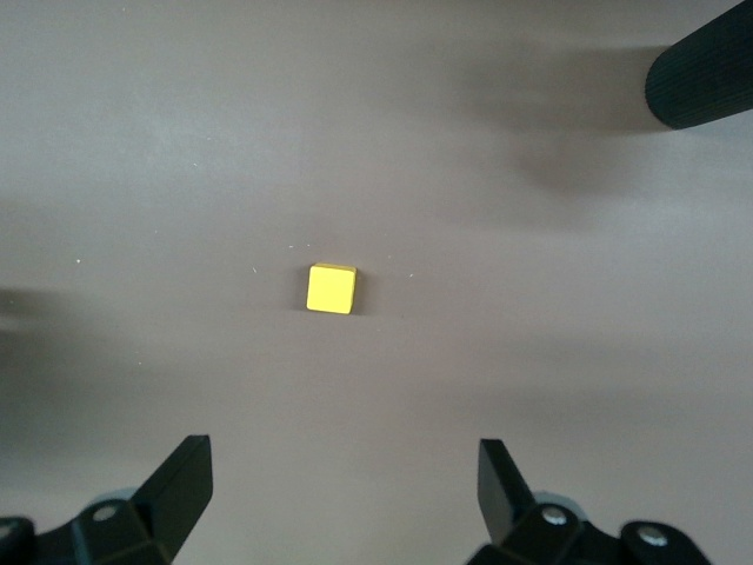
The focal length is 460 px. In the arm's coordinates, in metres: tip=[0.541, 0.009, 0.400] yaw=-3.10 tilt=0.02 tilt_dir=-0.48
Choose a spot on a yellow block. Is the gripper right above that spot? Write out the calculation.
Yellow block: pixel (331, 281)
Spot straight below the gripper: (372, 297)
Error right in the image ≈ -0.045 m
Error up in the image ≈ 0.025 m
Image right, in the arm's axes = (cos(yaw), sin(yaw)) = (cos(-3.10), sin(-3.10)) = (-0.999, -0.042)
Image up, in the arm's axes = (-sin(yaw), cos(yaw)) = (0.042, -0.999)
Move = error right · image right + error up · image up = -0.045 · (-0.999, -0.042) + 0.025 · (0.042, -0.999) = (0.046, -0.023) m
Target = tip + move = (0.541, 0.009) + (0.046, -0.023) = (0.587, -0.014) m
Length of the move = √(0.046² + (-0.023)²) = 0.051 m
Lined up (within 0.02 m)? 0.051 ≥ 0.02, so no
